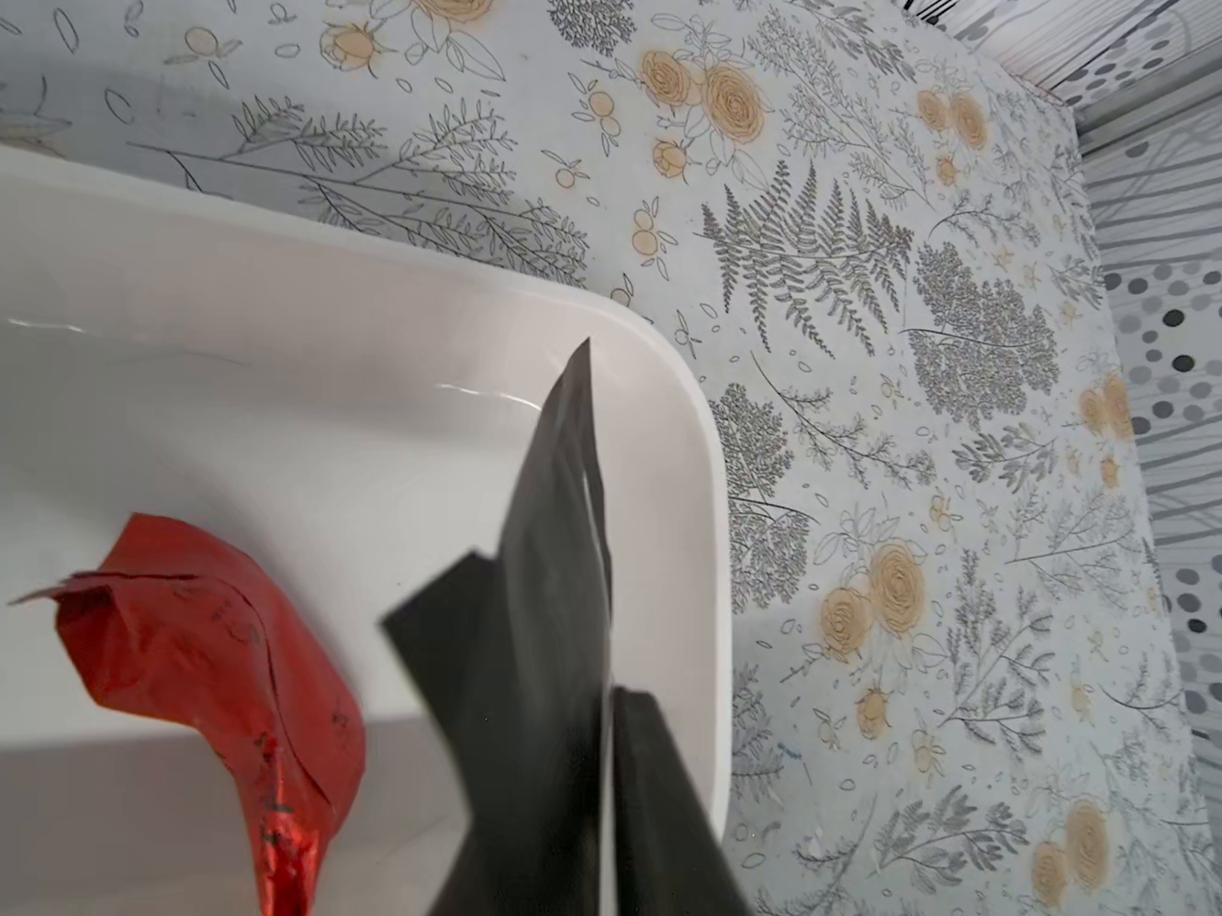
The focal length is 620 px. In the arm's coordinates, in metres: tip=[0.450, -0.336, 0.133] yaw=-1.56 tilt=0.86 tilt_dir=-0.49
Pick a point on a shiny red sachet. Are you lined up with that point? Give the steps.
Shiny red sachet: pixel (190, 644)
Spot straight below the gripper: (397, 634)
Offset right in the image ≈ -0.054 m
Offset up in the image ≈ 0.007 m
Image right, in the arm's axes = (cos(yaw), sin(yaw)) = (cos(-1.56), sin(-1.56)) = (0.011, -1.000)
Image up, in the arm's axes = (-sin(yaw), cos(yaw)) = (1.000, 0.011)
Move = offset right × image right + offset up × image up = -0.054 × (0.011, -1.000) + 0.007 × (1.000, 0.011) = (0.006, 0.054) m
Goal = tip + move = (0.450, -0.336) + (0.006, 0.054) = (0.456, -0.282) m
Length of the move = √(0.006² + 0.054²) = 0.054 m
Lined up (within 0.02 m)? 0.054 ≥ 0.02, so no
